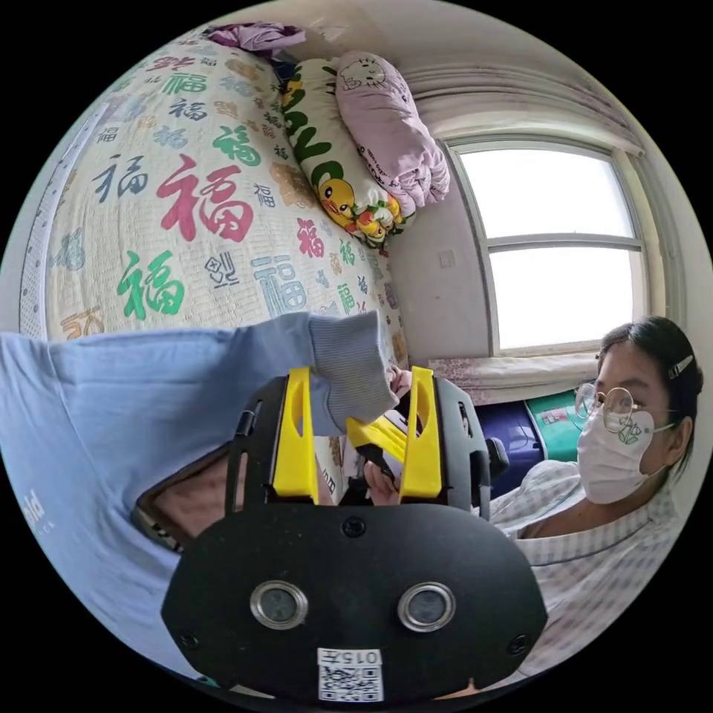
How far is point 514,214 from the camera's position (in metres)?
1.019

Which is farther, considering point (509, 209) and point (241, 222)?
point (509, 209)

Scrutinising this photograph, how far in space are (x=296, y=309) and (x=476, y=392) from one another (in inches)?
46.28

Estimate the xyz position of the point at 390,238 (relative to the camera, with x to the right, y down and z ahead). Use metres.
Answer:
(0.220, -0.869, 1.277)

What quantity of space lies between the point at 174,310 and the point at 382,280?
1126 millimetres

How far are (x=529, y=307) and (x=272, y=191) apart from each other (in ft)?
5.922

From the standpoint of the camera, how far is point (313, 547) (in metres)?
0.040

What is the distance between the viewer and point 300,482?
0.062 m

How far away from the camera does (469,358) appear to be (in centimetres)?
134.7

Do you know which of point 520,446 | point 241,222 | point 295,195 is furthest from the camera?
point 520,446

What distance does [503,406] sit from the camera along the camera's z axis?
3.819ft

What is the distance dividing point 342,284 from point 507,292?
1.364 metres

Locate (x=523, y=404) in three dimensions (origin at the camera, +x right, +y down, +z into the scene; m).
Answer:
(1.066, 0.262, 1.081)

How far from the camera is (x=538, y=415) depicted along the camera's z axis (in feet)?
3.025

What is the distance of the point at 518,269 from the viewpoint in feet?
3.964

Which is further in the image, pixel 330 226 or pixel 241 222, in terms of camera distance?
pixel 330 226

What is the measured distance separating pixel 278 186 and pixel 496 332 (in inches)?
59.20

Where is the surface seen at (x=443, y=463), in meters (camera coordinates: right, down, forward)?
(0.032, 0.037, 0.069)

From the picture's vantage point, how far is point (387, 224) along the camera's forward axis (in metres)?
0.865

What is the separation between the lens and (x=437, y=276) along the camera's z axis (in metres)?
1.263

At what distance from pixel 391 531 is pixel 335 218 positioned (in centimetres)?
92.2

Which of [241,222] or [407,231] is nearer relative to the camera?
[241,222]

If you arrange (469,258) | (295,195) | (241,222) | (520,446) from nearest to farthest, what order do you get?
(241,222) < (295,195) < (520,446) < (469,258)
